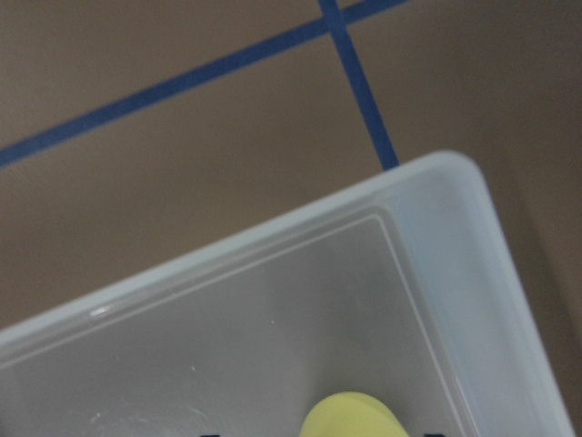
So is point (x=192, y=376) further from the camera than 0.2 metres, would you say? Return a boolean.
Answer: true
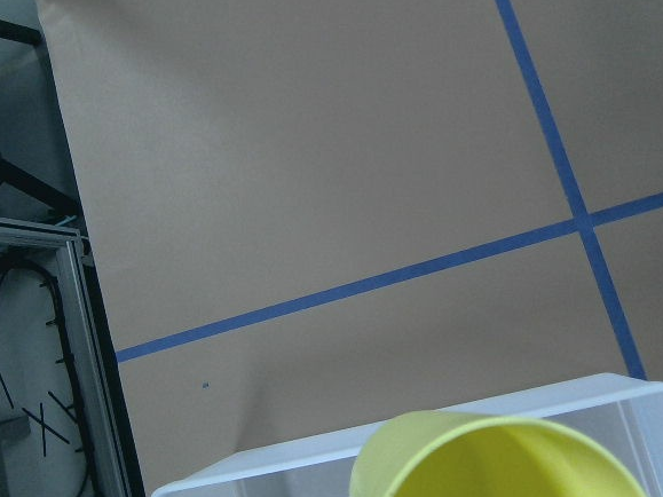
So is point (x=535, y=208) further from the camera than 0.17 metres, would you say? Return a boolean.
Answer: true
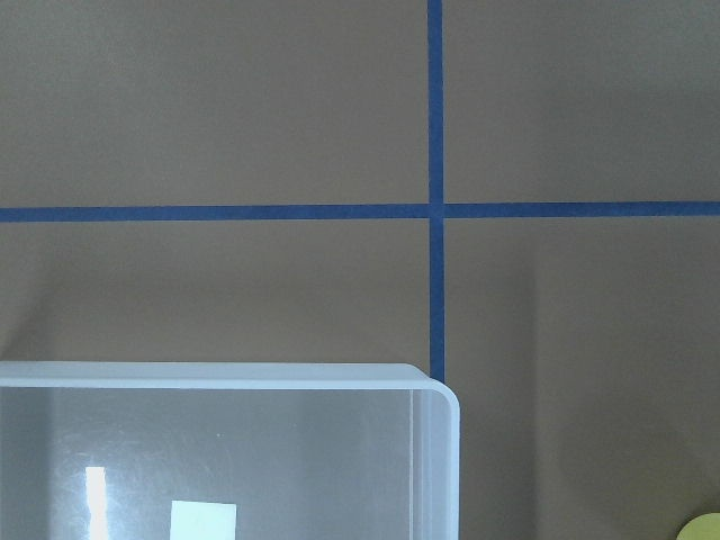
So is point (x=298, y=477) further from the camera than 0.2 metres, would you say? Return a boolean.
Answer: true
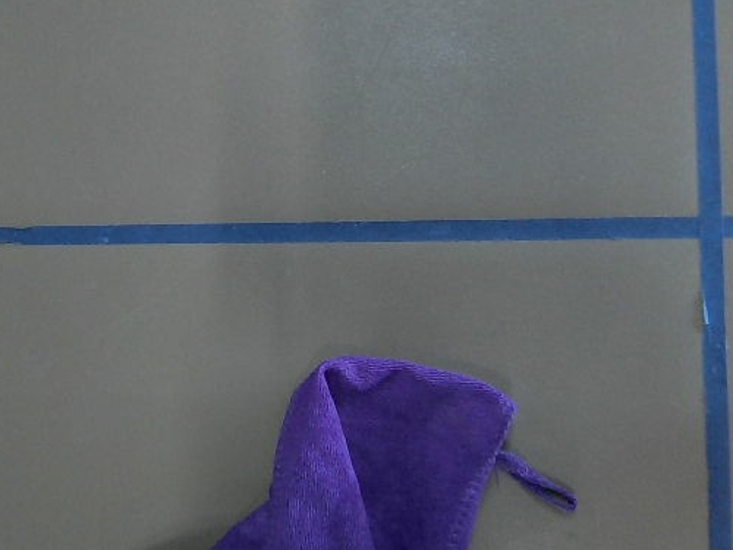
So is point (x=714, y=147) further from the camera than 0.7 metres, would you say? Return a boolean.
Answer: false
